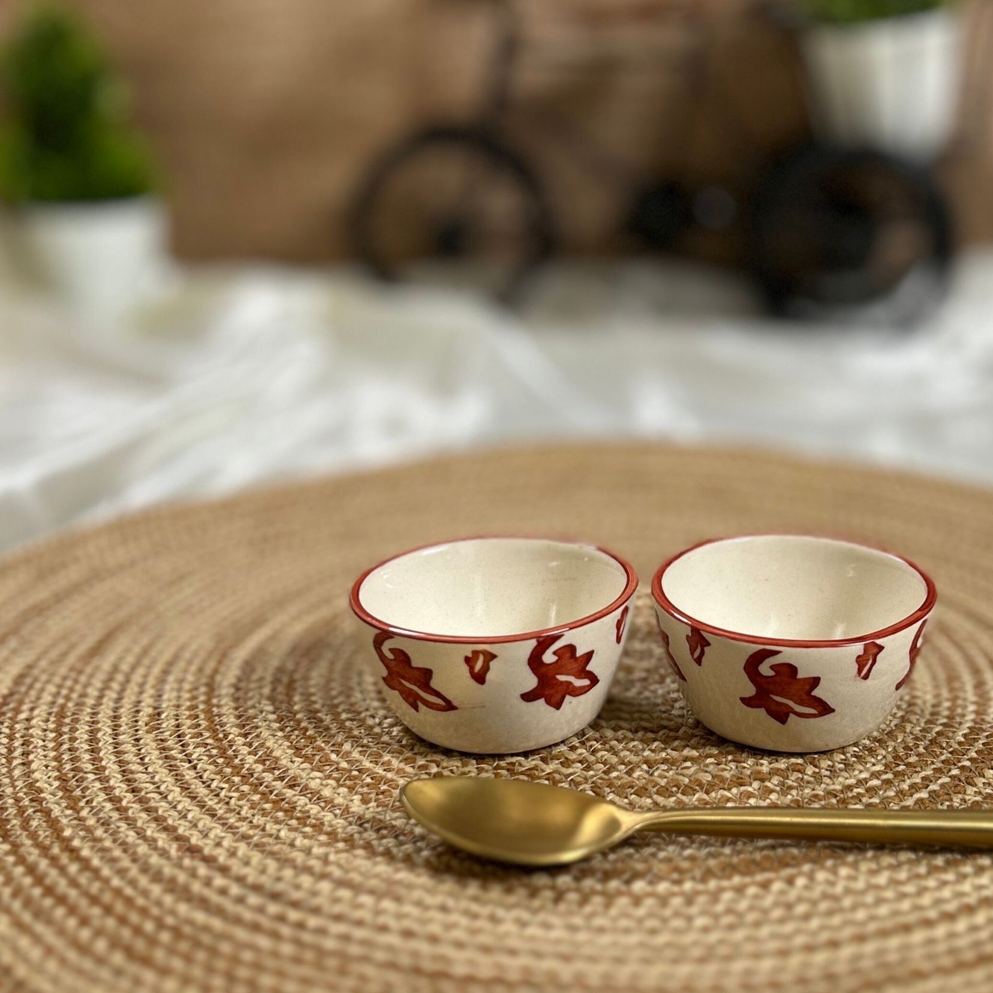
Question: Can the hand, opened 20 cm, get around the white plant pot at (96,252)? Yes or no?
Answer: Yes

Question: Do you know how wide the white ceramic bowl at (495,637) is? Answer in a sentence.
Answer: I'd put it at 6.2 cm.

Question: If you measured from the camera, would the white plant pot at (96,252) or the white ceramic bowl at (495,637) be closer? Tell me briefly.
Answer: The white ceramic bowl, by the look of it.

